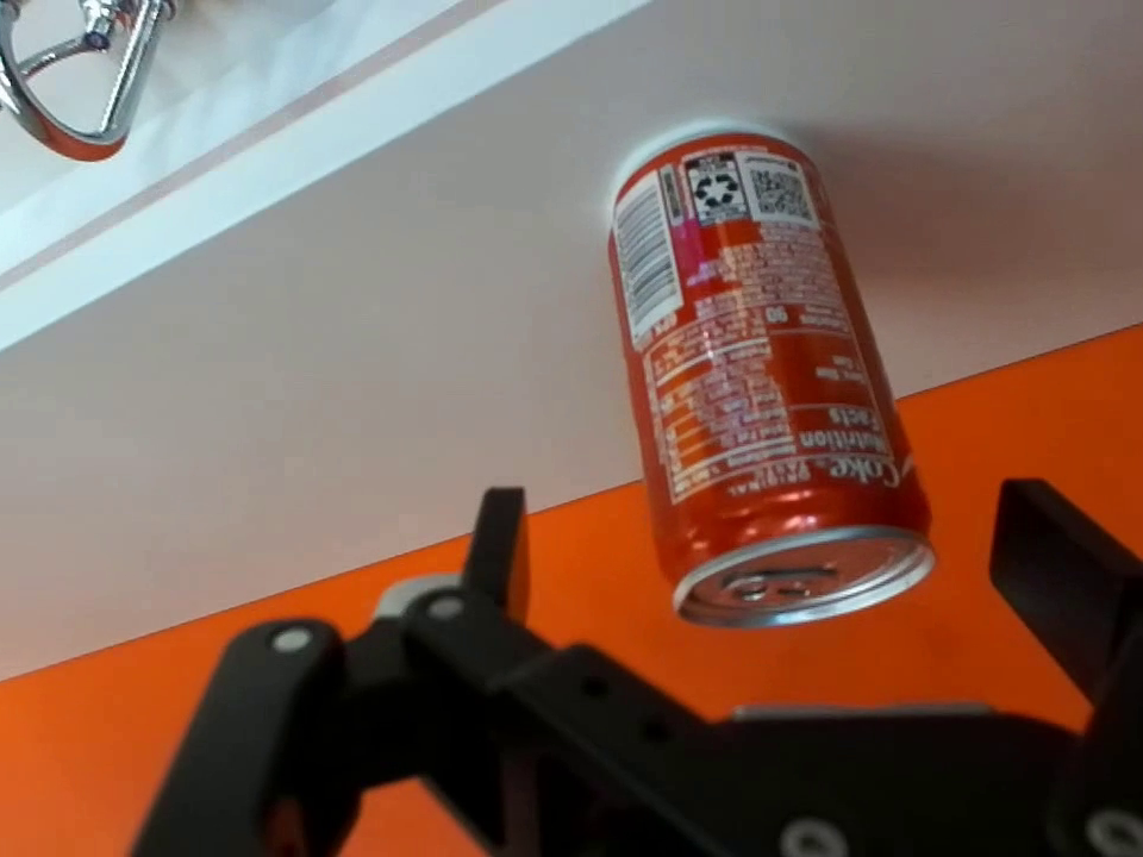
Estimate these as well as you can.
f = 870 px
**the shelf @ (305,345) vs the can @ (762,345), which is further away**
The shelf

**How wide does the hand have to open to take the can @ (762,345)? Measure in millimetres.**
52 mm

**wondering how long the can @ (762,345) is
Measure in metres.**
0.113 m

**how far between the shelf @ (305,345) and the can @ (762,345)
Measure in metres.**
0.153 m

